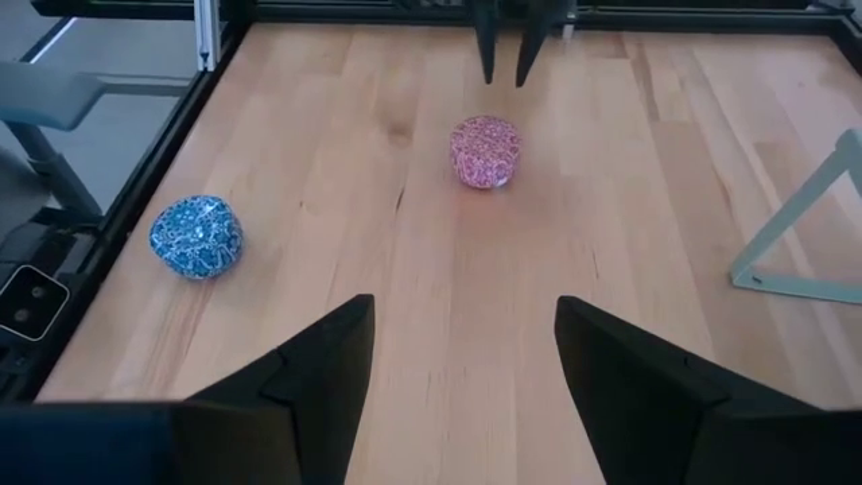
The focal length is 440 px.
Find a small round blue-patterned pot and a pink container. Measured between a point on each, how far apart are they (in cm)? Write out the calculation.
Small round blue-patterned pot: pixel (195, 233), depth ≈ 32.5 cm
Pink container: pixel (486, 140), depth ≈ 37.5 cm
Offset across the image ≈ 23.8 cm
Depth offset = 37.5 - 32.5 = 5.0 cm
Straight-line distance = √(offset across the image² + depth offset²) = √(23.8² + 5.0²) = 24.3 cm
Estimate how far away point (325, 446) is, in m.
0.07
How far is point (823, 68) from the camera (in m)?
0.48
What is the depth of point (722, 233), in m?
0.36
